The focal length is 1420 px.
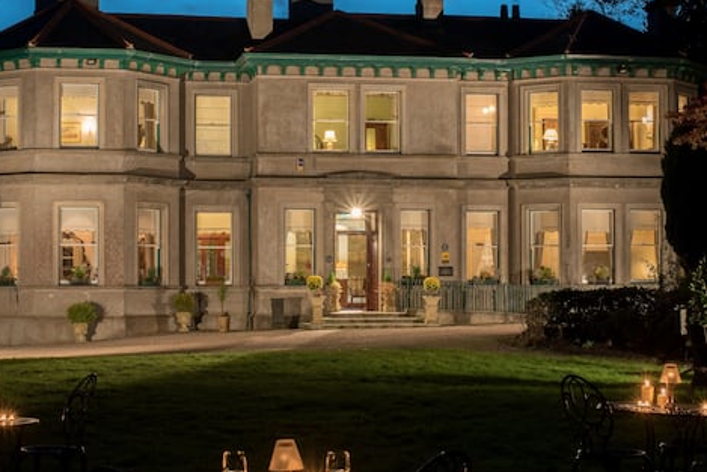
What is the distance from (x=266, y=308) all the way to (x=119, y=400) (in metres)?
17.0

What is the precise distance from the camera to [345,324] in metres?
33.4

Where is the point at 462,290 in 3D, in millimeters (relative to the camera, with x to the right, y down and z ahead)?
(2639, 1319, 34698)

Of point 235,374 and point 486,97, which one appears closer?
point 235,374

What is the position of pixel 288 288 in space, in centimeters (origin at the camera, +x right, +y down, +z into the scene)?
(-161, 131, 3544)

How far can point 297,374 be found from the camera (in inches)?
863

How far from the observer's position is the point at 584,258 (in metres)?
36.4

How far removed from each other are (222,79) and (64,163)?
4.82 meters

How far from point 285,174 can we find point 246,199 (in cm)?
169

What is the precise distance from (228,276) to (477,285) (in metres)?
6.52

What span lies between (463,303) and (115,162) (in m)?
9.27

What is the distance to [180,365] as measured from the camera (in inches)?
926

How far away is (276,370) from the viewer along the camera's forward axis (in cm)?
2262

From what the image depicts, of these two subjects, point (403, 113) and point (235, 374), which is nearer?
point (235, 374)

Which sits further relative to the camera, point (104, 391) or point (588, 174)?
point (588, 174)

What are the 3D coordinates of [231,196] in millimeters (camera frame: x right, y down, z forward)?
(-3168, -1017, 36933)

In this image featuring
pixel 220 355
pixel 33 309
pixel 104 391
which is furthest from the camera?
pixel 33 309

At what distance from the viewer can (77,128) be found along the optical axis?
3526 cm

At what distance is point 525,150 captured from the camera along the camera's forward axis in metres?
37.0

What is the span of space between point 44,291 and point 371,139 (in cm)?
902

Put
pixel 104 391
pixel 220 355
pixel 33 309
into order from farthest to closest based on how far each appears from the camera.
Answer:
pixel 33 309
pixel 220 355
pixel 104 391

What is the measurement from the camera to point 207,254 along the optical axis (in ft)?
121

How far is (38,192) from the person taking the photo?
3492cm
